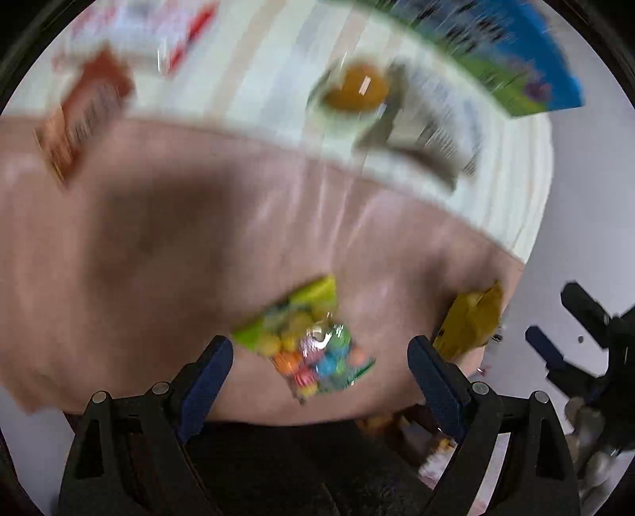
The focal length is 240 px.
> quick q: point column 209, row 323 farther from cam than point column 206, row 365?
Yes
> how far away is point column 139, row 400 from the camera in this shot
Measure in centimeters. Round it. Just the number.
6
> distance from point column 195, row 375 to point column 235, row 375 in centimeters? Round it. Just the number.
14
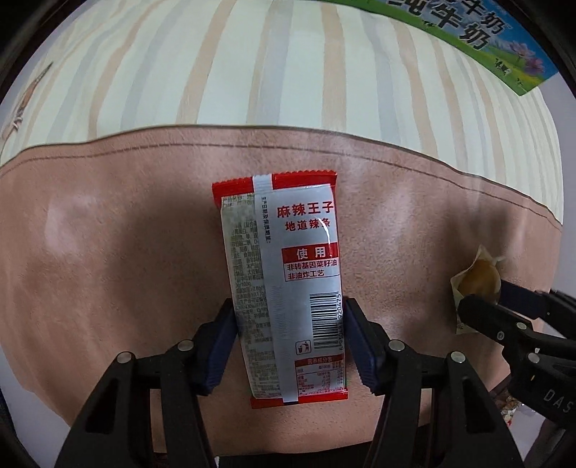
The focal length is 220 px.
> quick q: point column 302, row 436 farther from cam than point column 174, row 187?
Yes
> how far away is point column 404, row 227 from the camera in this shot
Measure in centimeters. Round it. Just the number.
13
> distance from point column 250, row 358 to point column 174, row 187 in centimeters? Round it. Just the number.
11
